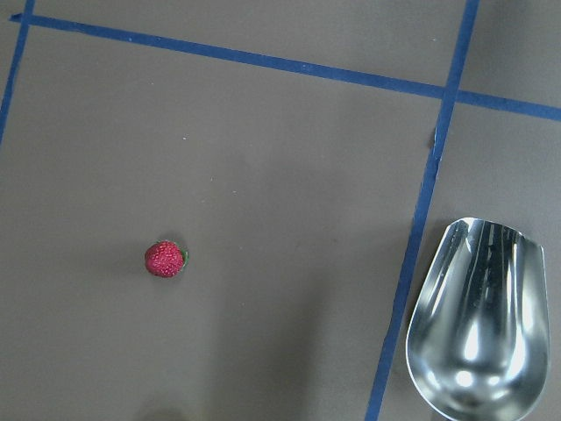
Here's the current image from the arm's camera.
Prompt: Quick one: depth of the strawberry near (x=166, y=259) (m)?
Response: 0.341 m.

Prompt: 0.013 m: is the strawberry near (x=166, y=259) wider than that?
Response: Yes.

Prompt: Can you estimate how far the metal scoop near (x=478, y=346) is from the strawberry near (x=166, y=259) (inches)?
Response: 10.0 in.

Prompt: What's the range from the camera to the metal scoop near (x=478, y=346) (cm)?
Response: 30.6 cm.

